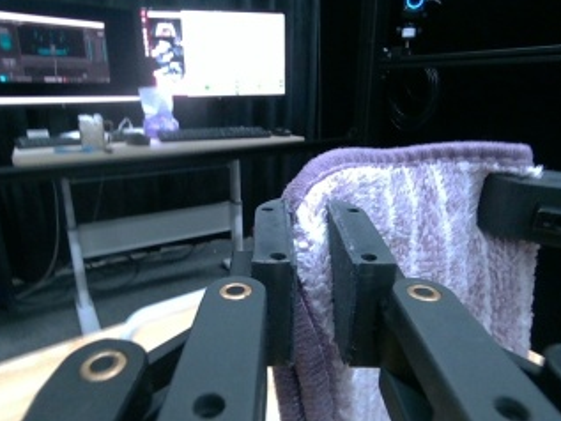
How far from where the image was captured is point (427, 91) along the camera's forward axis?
139.5 centimetres

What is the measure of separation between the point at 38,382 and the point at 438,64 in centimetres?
136.6

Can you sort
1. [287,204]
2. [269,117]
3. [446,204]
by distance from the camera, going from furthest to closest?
[269,117] → [446,204] → [287,204]

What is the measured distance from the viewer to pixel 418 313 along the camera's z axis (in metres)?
0.06

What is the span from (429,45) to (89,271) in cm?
188.3

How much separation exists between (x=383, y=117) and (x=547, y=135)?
22.31 inches

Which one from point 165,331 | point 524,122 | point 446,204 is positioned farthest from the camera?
point 524,122

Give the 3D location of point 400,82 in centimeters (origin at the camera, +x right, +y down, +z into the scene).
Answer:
(45.9, -49.1, 147.6)

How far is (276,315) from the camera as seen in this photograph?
0.08 metres

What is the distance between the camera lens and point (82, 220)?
5.894 ft

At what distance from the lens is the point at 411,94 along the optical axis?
1451 mm

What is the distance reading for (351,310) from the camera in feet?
0.26

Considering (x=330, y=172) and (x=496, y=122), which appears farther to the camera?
(x=496, y=122)

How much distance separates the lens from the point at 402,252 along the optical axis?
12.8 cm

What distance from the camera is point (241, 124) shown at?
7.172ft

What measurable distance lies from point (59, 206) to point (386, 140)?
4.893 ft

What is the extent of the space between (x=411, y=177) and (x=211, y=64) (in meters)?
1.66

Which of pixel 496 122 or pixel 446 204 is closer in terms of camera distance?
pixel 446 204

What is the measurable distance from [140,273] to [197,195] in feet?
1.73

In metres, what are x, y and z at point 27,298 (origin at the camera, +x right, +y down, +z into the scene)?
(-1.168, 0.405, 1.718)

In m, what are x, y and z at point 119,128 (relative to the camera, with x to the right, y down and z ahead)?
(-0.623, -0.318, 1.456)

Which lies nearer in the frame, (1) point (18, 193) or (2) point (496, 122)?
(2) point (496, 122)

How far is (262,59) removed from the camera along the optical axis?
5.586ft
